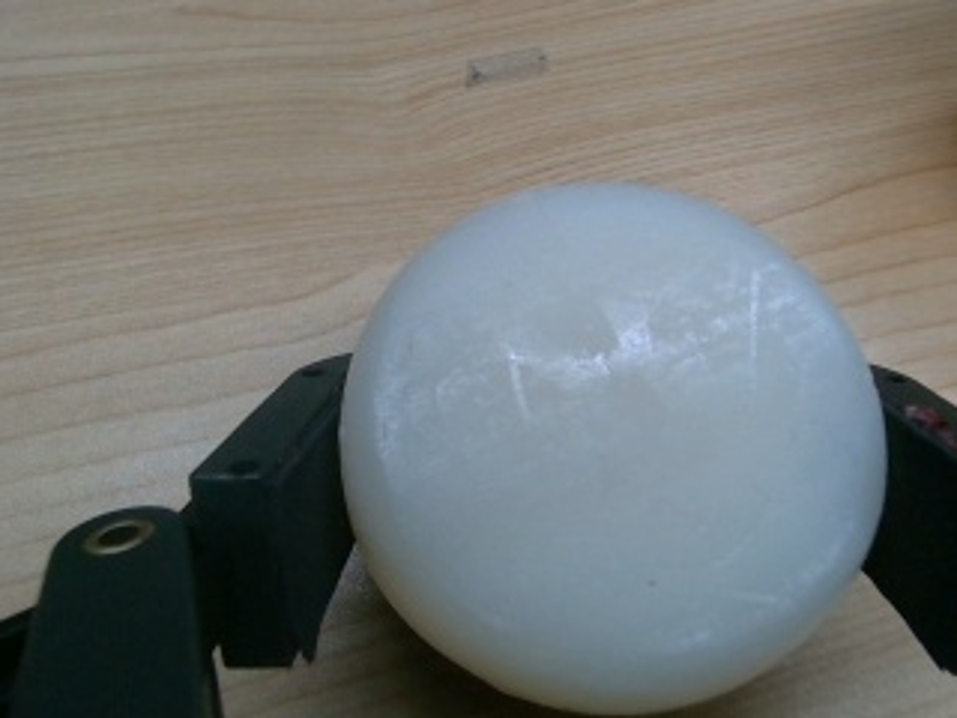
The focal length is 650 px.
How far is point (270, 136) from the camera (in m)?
0.152
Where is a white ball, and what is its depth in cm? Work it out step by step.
Pixel: (614, 441)
Endpoints: (342, 448), (883, 448)
Span in pixels = 883 − 342 = 541 px
Physical span ≈ 6.2 cm
Distance from the camera = focal length × physical span ÷ span in pixels = 650 × 6.2 ÷ 541 = 7.4 cm
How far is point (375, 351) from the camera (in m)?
0.075
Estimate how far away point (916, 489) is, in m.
0.076
